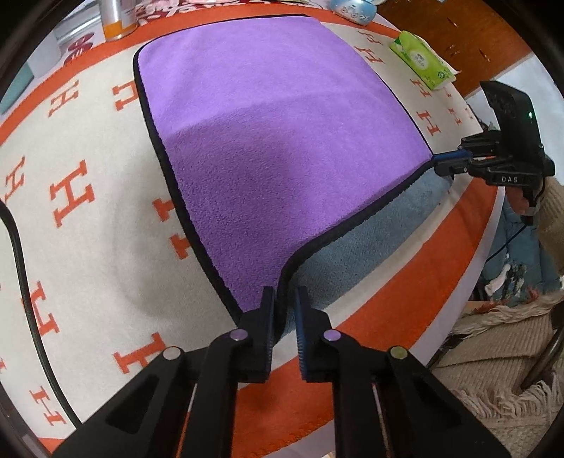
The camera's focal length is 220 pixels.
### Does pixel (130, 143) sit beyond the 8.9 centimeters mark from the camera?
Yes

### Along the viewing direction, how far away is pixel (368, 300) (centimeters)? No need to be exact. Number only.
16

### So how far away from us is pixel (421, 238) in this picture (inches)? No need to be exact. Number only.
7

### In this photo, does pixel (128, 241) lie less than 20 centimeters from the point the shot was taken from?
Yes

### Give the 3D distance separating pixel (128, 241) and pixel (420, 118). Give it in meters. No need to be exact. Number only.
0.38

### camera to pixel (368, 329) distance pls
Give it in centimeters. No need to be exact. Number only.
16

